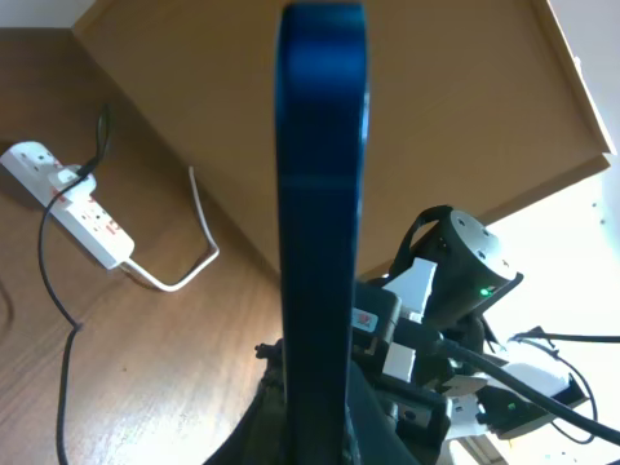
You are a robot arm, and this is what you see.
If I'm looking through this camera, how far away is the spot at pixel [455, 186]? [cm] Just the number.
91.6

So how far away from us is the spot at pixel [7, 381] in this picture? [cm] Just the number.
43.3

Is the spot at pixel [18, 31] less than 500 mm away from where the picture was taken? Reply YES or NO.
NO

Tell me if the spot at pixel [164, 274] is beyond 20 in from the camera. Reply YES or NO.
YES

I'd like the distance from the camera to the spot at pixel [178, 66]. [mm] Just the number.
915

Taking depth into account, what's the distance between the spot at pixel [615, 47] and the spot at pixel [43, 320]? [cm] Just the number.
150.3

